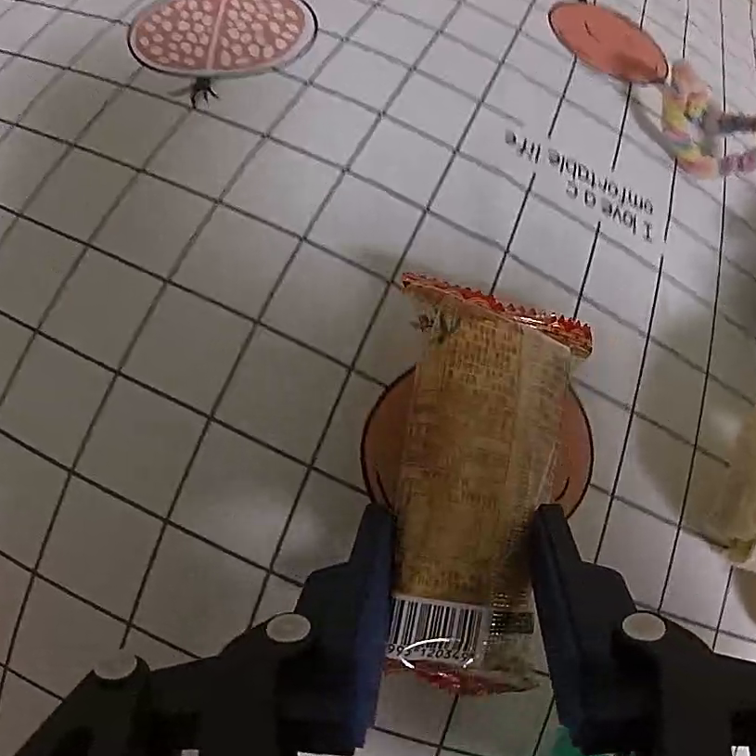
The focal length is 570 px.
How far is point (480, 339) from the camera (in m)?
0.125
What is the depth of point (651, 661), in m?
0.070
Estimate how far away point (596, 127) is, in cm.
21.6
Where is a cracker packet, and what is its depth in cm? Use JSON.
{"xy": [493, 372], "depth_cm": 12.3}
